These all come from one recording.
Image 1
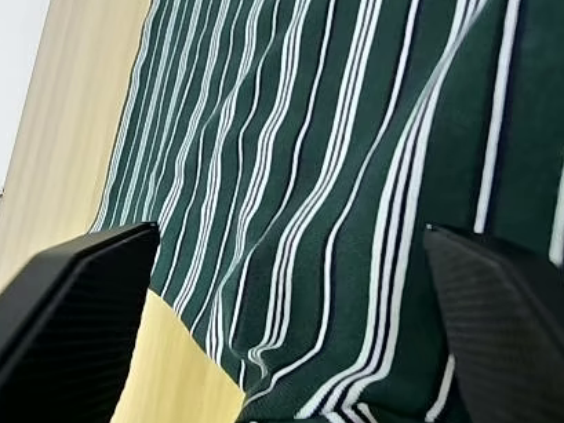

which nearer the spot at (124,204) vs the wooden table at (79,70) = spot at (124,204)
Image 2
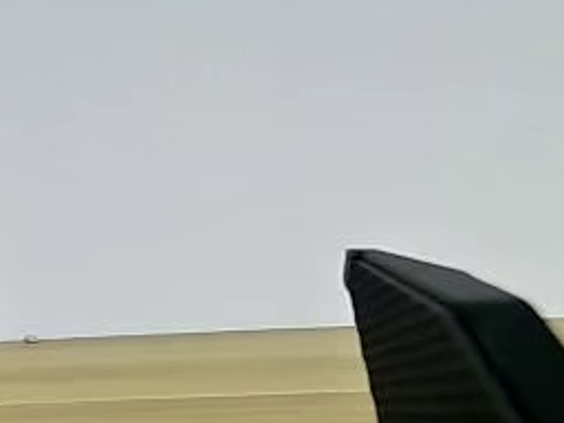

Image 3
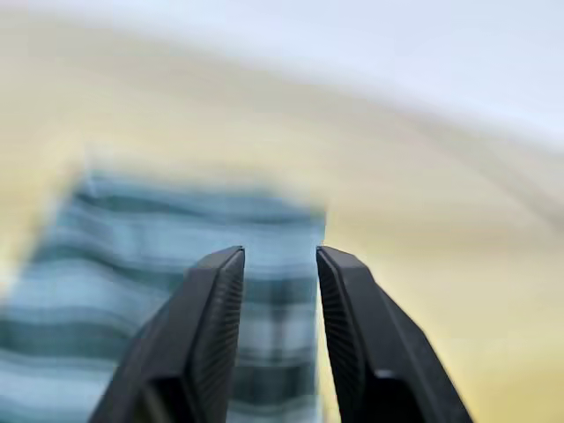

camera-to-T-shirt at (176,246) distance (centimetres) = 17
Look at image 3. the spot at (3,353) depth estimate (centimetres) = 11
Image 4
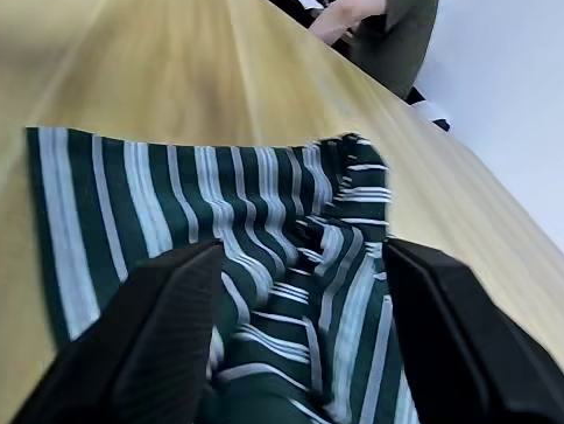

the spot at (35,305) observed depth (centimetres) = 14
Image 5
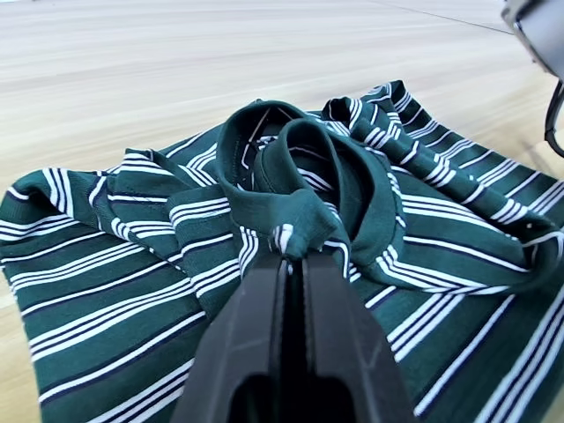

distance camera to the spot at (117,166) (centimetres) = 18
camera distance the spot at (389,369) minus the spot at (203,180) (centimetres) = -10
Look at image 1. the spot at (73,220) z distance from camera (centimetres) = 35
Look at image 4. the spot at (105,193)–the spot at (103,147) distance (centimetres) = 3
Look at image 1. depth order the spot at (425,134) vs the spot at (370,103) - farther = spot at (370,103)
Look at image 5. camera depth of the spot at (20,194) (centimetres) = 13
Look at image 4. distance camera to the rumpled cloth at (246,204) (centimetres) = 22
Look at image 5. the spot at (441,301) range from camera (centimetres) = 13
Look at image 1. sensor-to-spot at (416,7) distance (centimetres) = 13
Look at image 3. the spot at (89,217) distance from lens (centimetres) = 17
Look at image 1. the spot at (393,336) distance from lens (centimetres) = 10
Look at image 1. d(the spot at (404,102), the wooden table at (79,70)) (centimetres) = 42
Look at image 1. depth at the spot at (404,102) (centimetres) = 12
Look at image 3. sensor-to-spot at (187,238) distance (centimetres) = 18
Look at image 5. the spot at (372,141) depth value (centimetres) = 20
